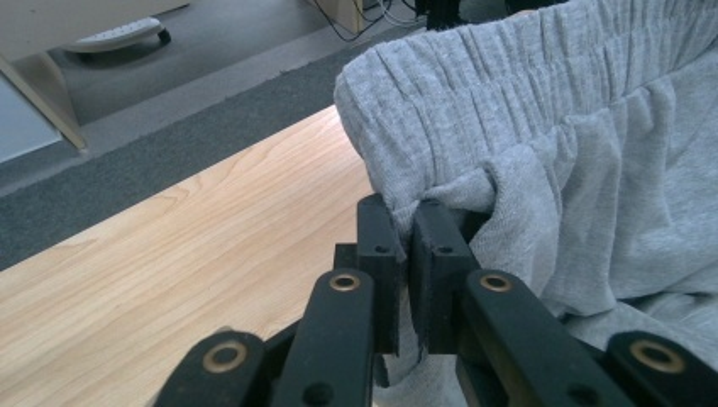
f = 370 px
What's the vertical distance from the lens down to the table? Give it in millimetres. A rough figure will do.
The camera is 254 mm above the table.
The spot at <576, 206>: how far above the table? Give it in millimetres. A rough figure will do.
The spot at <576, 206> is 111 mm above the table.
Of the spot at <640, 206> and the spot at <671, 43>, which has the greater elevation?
The one that's higher is the spot at <671, 43>.
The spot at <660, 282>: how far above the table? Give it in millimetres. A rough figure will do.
Relative to the table, the height of the spot at <660, 282> is 62 mm.
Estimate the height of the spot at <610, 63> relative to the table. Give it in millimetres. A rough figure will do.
Measured up from the table, the spot at <610, 63> is at 154 mm.
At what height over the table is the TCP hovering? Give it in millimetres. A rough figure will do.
The tool tip's height over the table is 158 mm.
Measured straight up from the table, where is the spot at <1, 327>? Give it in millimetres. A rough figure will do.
Measured up from the table, the spot at <1, 327> is at 0 mm.
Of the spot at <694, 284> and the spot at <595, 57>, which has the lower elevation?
Of the spot at <694, 284> and the spot at <595, 57>, the spot at <694, 284> is lower.
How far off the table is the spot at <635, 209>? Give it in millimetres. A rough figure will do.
Relative to the table, the height of the spot at <635, 209> is 90 mm.
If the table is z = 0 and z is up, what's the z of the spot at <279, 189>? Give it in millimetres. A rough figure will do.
Measured up from the table, the spot at <279, 189> is at 0 mm.
